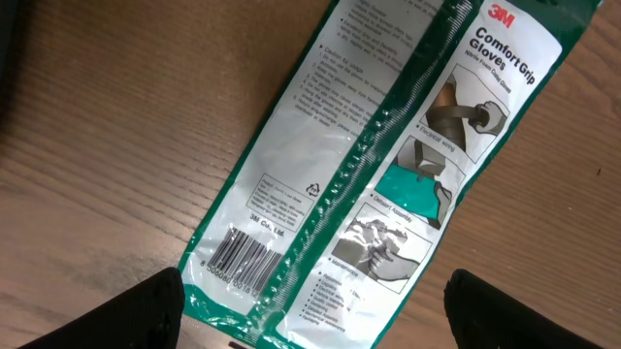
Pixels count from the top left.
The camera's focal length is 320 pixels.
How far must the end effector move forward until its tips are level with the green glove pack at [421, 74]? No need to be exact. 11cm
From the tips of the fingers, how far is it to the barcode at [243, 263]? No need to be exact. 11cm
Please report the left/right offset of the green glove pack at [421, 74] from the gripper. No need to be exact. right by 6cm
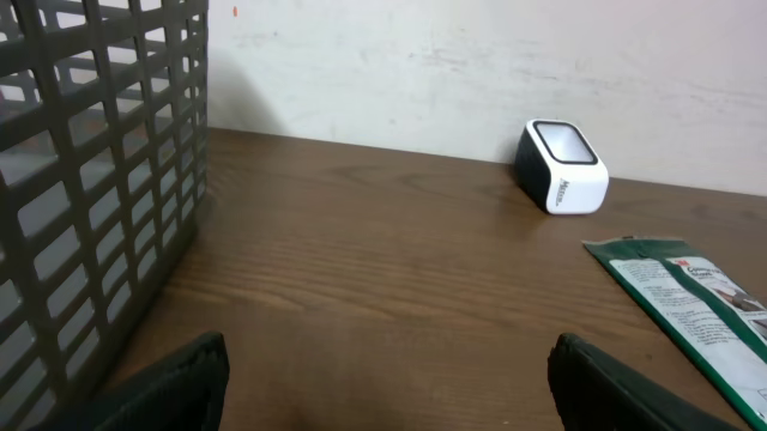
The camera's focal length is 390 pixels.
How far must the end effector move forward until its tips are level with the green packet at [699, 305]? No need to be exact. 22cm
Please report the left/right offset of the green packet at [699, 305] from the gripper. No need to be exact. right by 29cm
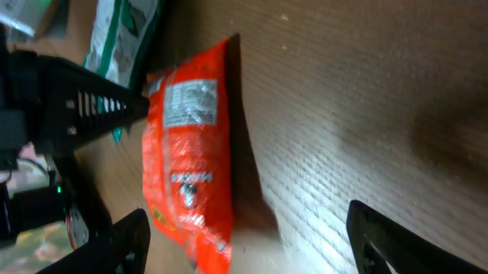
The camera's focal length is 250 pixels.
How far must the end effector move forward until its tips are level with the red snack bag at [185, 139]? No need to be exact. 8cm
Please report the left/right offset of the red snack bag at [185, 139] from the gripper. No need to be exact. left by 4cm
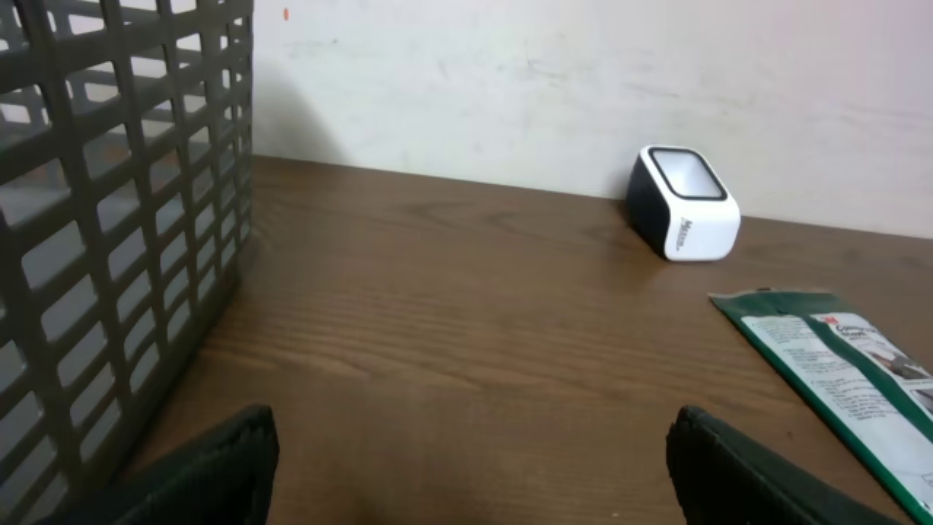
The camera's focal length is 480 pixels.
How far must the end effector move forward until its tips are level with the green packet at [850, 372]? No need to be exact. 22cm
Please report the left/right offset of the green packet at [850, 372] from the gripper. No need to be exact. right by 29cm
